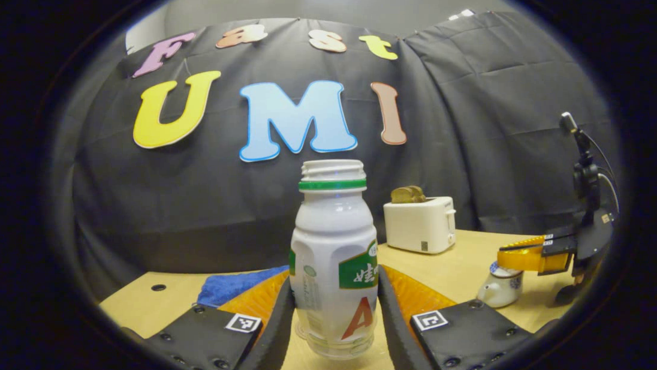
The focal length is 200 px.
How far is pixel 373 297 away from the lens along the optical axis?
3.85 inches

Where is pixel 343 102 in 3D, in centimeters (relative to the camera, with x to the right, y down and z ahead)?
(5.3, -34.1, 64.5)

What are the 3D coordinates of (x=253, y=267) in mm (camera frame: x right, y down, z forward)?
(-233, 284, 513)

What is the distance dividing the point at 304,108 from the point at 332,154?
0.637ft

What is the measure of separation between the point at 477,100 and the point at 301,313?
1.024 metres

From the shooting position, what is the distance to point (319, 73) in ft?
2.054

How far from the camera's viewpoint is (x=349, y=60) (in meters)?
0.681

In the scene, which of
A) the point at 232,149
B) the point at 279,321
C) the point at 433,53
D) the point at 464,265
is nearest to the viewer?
the point at 279,321

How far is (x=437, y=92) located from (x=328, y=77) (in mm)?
594

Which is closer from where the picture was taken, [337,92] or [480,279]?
[480,279]

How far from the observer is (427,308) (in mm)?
67

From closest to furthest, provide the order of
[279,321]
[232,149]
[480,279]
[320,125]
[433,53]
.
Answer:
[279,321]
[480,279]
[232,149]
[320,125]
[433,53]

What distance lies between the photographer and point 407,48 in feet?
2.732

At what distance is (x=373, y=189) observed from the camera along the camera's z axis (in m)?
0.659

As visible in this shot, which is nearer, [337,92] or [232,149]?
[232,149]

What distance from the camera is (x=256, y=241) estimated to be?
519 millimetres

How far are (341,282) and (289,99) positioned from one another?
24.63 inches

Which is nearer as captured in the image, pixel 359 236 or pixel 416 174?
pixel 359 236

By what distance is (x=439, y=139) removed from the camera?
76.3cm

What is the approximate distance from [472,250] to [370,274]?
0.527 meters

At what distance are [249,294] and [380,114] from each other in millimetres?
764

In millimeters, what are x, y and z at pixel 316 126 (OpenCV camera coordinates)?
(-41, -210, 592)

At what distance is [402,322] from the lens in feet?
0.196
